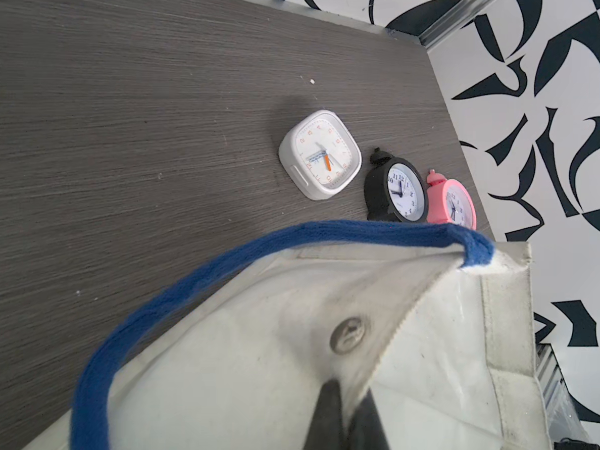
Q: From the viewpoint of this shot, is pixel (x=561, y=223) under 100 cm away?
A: Yes
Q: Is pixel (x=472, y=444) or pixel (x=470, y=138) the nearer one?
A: Pixel (x=472, y=444)
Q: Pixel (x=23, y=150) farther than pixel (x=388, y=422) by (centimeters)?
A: 11.5 cm
